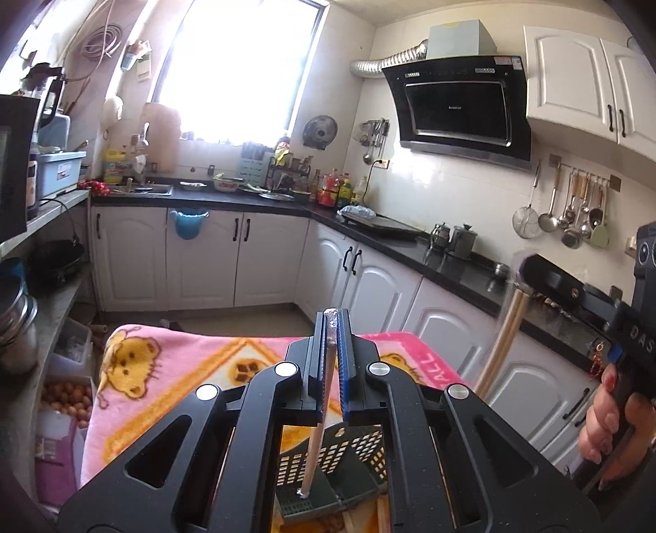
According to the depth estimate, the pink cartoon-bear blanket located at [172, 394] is 0.33 m from the camera.
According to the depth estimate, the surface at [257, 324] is 1.45 m from the camera.
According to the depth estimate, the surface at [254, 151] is 1.67 m from the camera.
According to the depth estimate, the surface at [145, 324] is 1.07 m from the camera.
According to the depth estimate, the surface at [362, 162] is 1.90 m from the camera.
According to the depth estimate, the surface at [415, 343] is 0.68 m from the camera.
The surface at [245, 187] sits 1.63 m from the camera.
